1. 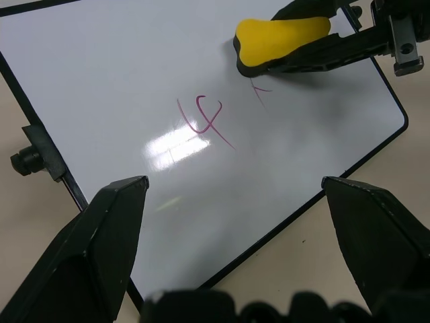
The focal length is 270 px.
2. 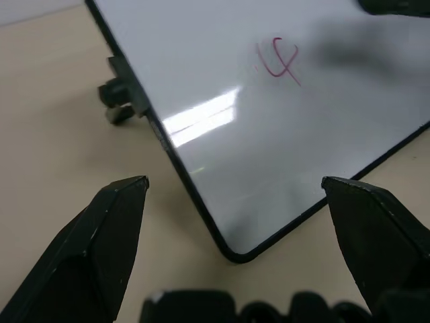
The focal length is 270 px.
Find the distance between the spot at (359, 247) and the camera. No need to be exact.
8 centimeters
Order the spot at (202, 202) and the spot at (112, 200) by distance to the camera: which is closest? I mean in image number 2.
The spot at (112, 200)
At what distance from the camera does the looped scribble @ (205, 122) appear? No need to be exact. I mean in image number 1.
18 centimeters
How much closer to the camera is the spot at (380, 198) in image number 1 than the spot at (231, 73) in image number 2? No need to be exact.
9 centimeters
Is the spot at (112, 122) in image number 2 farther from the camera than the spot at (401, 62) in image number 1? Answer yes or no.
Yes
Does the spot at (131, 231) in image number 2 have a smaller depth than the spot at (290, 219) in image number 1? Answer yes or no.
Yes
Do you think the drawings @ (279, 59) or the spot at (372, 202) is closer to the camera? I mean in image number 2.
The spot at (372, 202)
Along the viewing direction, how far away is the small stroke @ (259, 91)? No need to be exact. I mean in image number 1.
20 centimeters
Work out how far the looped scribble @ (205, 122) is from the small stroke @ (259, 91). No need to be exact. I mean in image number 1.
5 centimeters
